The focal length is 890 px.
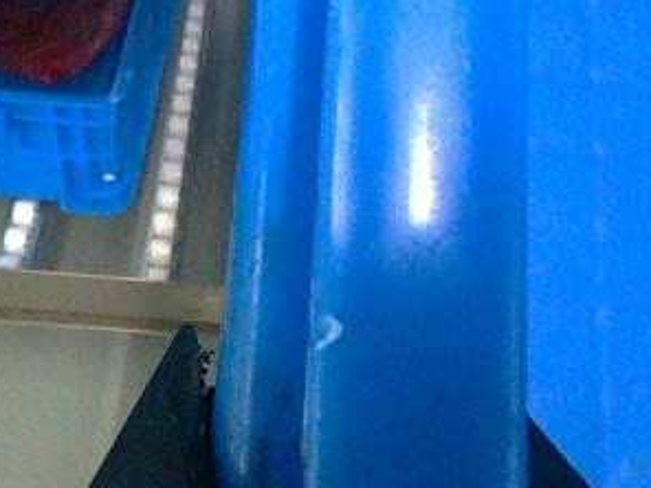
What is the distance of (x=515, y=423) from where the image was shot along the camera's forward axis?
6.7 cm

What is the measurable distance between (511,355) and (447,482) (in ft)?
0.033

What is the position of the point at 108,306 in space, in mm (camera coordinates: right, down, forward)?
(-214, 61, 872)

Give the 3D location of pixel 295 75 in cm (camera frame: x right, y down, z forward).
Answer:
(-0.3, -1.5, 7.9)

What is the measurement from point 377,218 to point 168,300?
814mm

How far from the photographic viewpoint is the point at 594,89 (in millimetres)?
243

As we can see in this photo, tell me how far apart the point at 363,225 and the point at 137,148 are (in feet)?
2.812

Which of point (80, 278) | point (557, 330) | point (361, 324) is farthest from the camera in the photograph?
point (80, 278)

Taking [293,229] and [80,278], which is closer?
[293,229]

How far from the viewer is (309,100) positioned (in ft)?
0.258

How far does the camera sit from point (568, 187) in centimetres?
23.6

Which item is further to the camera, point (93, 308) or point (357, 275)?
point (93, 308)

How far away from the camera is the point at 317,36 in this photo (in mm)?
78

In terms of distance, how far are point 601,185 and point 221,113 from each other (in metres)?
0.809

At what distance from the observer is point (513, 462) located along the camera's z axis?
0.218ft

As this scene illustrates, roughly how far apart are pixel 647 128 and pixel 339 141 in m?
0.194

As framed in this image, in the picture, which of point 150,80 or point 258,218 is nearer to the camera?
point 258,218

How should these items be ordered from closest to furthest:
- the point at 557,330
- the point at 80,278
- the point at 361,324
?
the point at 361,324 < the point at 557,330 < the point at 80,278

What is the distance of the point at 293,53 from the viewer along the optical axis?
8.0 centimetres

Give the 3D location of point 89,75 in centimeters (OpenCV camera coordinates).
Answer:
(-27.4, -19.5, 99.8)

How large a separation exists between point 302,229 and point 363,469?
2.3 cm

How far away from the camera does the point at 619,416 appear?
0.223 metres

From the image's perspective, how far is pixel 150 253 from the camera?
88.3 cm
